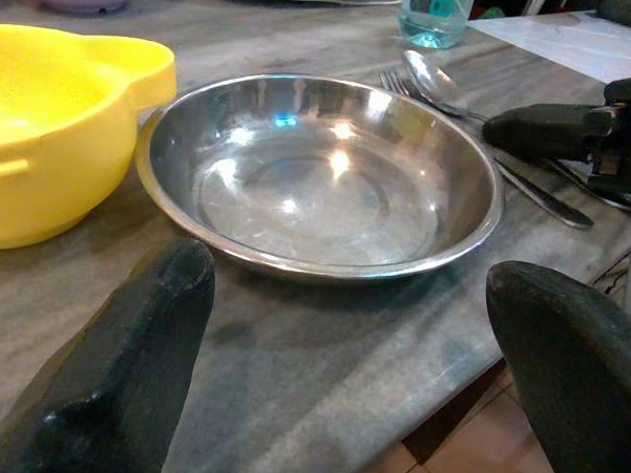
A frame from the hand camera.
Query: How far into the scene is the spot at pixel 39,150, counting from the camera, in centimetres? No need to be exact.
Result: 13 centimetres or so.
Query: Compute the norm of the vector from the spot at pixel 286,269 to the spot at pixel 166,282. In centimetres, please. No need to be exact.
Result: Around 6 centimetres.
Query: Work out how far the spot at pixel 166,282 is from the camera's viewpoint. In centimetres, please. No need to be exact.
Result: I'd say 8 centimetres.
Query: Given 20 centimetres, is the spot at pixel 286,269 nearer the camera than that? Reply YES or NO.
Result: YES
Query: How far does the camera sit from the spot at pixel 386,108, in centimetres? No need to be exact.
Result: Its depth is about 25 centimetres.
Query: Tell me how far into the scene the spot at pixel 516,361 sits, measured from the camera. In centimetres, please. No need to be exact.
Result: Approximately 9 centimetres.
